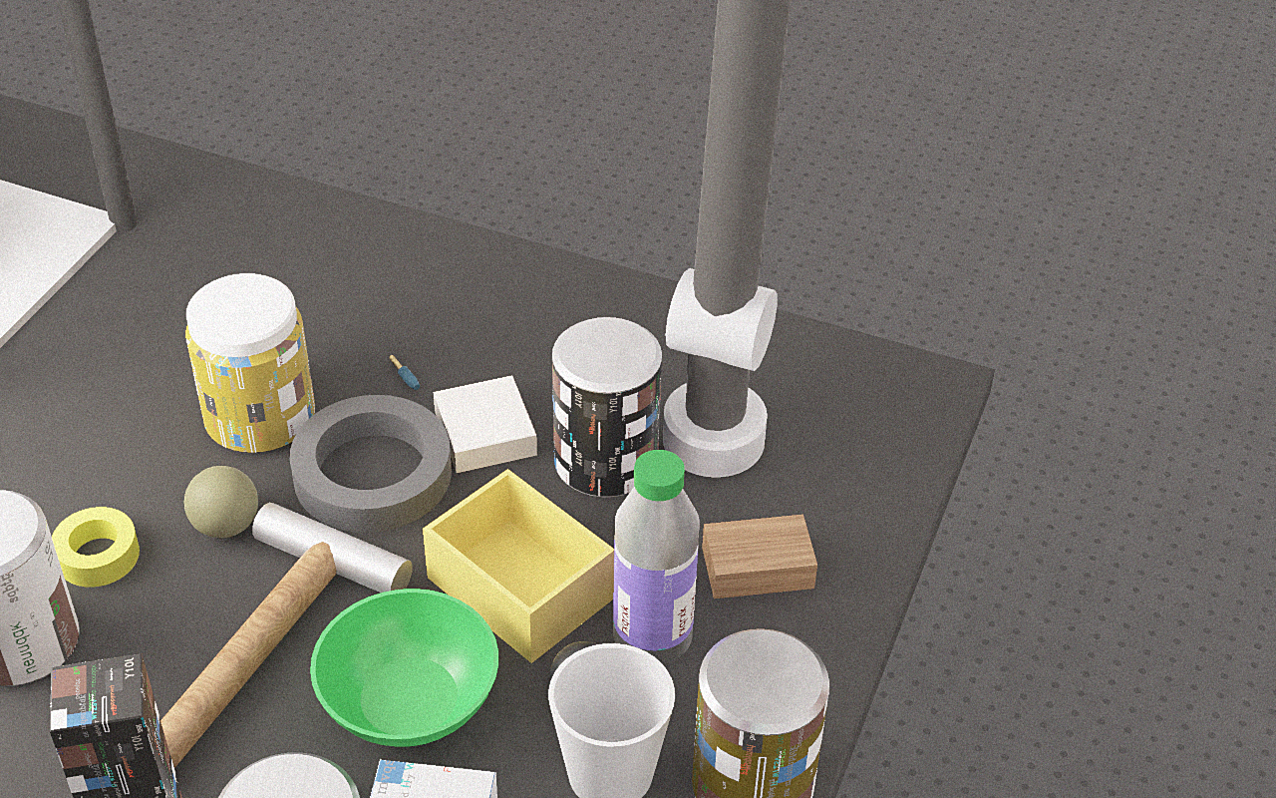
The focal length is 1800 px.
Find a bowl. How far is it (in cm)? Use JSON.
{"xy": [405, 666], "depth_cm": 115.0}
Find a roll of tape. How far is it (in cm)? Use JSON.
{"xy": [377, 502], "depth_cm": 122.4}
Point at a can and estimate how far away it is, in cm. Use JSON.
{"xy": [604, 403], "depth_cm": 119.5}
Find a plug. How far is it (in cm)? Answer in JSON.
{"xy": [406, 374], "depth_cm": 133.8}
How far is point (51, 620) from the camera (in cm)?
111.9
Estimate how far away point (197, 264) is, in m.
1.436
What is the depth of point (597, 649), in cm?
106.8
